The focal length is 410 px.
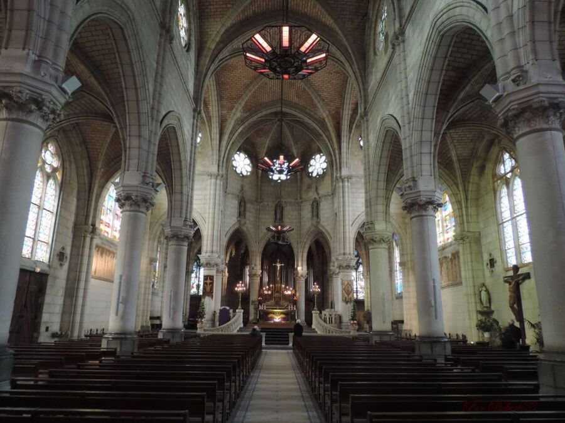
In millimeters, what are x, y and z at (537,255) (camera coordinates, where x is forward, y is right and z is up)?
(6777, 4174, -731)

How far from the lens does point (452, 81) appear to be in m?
14.0

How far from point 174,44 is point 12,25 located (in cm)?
982

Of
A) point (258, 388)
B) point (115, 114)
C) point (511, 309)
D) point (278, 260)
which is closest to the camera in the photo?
point (258, 388)

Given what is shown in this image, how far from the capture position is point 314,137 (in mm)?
32875

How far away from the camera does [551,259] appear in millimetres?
6559

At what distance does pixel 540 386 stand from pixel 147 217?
2554 cm

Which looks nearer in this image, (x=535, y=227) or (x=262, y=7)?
(x=535, y=227)

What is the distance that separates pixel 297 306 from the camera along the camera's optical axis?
34.1 m

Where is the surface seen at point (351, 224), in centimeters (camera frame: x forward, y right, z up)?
(2909, 484, -93)

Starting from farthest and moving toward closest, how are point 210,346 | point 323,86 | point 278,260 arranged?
point 278,260
point 323,86
point 210,346

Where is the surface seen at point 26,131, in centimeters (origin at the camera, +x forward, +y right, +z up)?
(674, -417, 130)

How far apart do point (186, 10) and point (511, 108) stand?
16538 mm

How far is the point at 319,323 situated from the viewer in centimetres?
2692

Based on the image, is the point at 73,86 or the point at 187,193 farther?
the point at 187,193

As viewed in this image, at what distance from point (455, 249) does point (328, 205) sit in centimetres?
1278

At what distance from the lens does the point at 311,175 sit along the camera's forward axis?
35.8m

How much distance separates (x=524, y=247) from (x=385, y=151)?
716 centimetres

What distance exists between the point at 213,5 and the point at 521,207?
1736cm

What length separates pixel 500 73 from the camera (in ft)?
25.1

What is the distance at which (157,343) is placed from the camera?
14.2 metres

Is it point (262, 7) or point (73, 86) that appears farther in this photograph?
point (262, 7)

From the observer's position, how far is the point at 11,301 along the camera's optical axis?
639 centimetres
